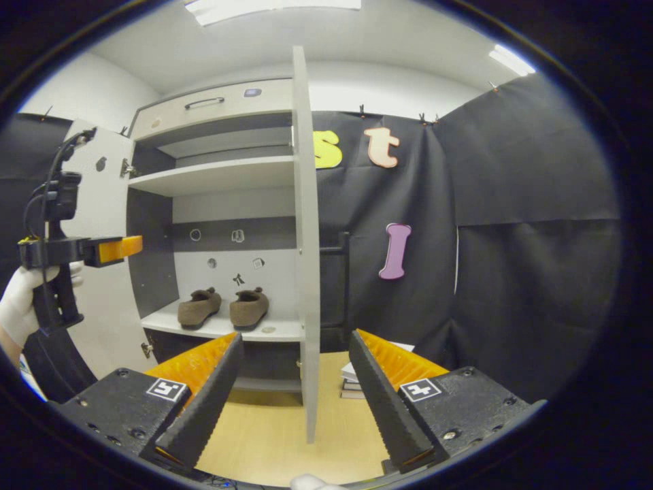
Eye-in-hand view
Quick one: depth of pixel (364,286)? 40.7in
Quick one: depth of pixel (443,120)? 35.1in
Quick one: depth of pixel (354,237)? 40.0in
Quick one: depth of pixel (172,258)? 25.6in
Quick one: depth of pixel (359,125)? 38.6in
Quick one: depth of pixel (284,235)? 28.6in
